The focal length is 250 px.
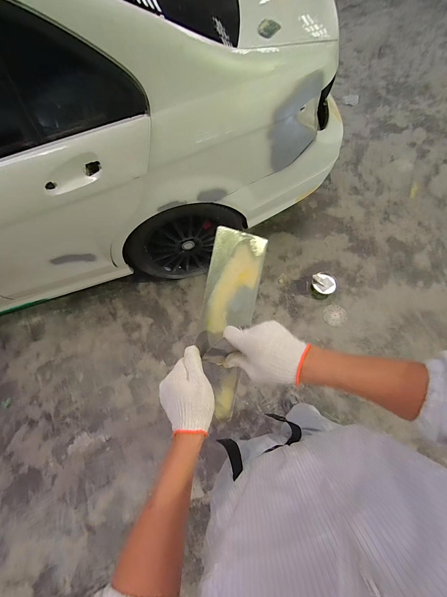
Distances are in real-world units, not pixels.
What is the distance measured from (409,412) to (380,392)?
38 mm

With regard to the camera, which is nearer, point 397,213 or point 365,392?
point 365,392

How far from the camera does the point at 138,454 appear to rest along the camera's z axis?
4.346 ft

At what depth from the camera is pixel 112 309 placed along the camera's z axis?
1631 mm

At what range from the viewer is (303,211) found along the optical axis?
1834 millimetres

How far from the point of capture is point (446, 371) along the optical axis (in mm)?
300

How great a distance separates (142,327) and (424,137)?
258.6 cm

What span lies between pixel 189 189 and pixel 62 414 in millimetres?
1396

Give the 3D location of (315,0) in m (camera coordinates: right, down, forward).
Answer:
(0.357, -1.154, 0.968)

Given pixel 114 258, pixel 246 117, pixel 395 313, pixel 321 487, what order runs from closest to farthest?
pixel 321 487 < pixel 246 117 < pixel 114 258 < pixel 395 313

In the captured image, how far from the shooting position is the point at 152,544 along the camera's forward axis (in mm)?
299

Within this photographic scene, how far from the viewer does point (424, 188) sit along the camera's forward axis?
178.4 centimetres

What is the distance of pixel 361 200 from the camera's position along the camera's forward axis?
6.023 feet

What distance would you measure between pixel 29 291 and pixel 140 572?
144.8 centimetres

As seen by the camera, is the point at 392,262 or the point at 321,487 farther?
the point at 392,262

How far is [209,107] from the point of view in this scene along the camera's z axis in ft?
3.40

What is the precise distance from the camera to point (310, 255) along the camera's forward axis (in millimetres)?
1667

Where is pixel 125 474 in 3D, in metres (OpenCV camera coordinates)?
(-0.507, 0.907, 1.292)

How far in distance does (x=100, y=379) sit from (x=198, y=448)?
52.26 inches

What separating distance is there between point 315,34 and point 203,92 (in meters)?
0.49

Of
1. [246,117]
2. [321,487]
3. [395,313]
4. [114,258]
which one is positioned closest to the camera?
[321,487]

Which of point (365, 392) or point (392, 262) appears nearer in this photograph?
point (365, 392)

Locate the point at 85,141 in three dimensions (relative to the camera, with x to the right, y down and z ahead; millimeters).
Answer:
(-466, -529, 845)
